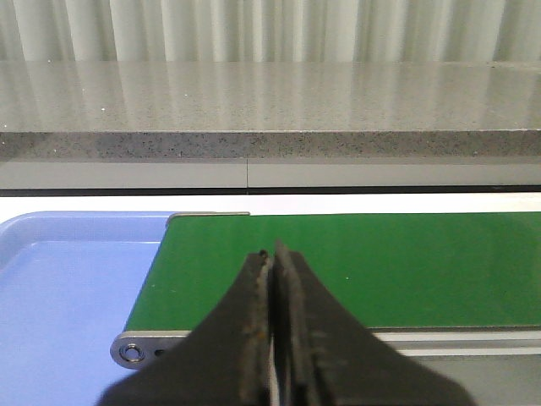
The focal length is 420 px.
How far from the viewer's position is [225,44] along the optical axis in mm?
973

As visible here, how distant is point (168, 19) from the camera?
955 mm

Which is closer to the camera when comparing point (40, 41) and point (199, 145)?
point (199, 145)

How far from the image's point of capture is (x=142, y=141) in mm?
551

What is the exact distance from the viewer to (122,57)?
987 millimetres

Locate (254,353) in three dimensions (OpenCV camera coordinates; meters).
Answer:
(-0.003, 0.026, 0.064)

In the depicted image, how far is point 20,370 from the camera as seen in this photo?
0.317 metres

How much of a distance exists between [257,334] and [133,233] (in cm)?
42.7

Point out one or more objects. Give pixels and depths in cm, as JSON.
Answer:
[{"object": "light blue tray", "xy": [68, 288], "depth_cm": 40.1}, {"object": "green conveyor belt", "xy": [363, 261], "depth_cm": 32.7}]

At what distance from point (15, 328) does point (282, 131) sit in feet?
1.171

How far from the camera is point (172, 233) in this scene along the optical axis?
0.366m

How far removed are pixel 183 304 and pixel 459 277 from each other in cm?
19.9

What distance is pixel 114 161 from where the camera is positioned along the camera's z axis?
569mm

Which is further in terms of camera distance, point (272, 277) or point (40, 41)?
point (40, 41)

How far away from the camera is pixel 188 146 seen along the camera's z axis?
0.554 metres

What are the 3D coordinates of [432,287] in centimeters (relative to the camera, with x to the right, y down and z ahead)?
(11.5, 7.2, 29.9)

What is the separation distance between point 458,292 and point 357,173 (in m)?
0.304

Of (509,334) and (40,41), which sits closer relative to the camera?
(509,334)
